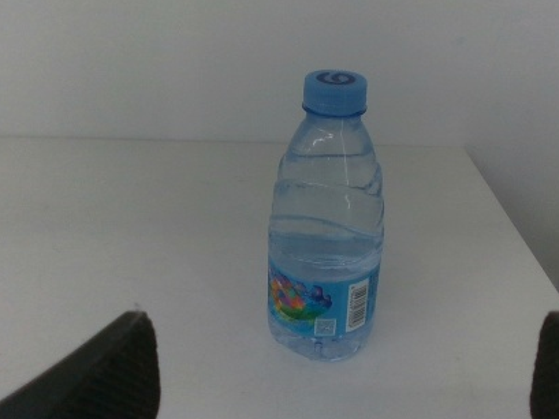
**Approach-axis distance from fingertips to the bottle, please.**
7.9 inches

